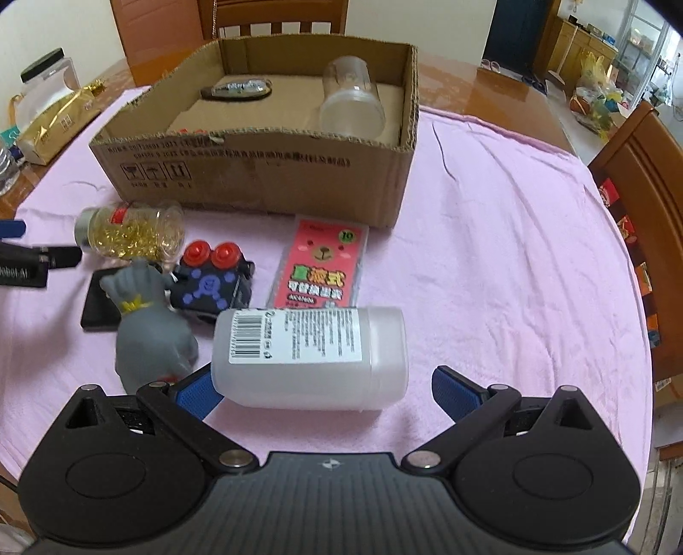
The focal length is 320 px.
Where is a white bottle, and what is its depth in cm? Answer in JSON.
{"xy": [307, 359], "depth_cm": 12.6}
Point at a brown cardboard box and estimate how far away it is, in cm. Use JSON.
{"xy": [259, 155], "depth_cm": 18.3}
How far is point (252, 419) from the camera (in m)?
0.169
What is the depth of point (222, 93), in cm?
29.8
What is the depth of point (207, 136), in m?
0.174
